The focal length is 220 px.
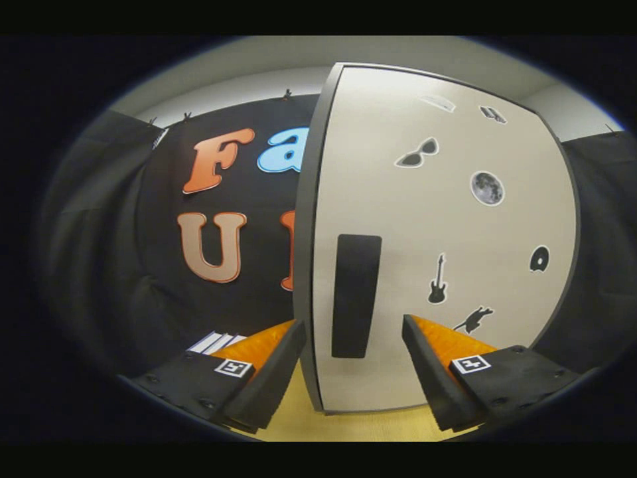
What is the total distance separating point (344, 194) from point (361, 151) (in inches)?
1.90

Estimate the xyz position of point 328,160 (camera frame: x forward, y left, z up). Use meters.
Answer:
(0.176, -0.006, 0.078)

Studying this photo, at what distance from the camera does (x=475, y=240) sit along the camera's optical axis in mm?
170

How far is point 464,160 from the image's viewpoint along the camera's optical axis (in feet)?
0.538

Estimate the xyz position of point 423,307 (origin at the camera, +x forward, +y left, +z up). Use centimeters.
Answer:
(18.3, -9.9, -7.7)

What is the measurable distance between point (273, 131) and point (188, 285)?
0.833 metres

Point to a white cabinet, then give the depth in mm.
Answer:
[448,232], 173 mm

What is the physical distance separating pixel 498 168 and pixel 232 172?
0.902m

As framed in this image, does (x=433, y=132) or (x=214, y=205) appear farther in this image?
(x=214, y=205)

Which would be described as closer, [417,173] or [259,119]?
[417,173]

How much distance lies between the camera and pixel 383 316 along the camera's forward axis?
0.187 m

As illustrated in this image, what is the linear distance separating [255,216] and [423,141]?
67.2 centimetres

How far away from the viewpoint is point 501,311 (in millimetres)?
175

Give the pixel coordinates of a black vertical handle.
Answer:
[355,295]

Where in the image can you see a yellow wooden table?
[355, 425]

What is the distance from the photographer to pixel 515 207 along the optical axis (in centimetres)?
16.0

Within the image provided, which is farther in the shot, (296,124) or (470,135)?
(296,124)

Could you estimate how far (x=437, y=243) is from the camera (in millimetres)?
174

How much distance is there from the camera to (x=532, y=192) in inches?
6.11

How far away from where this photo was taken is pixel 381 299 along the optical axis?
0.184m
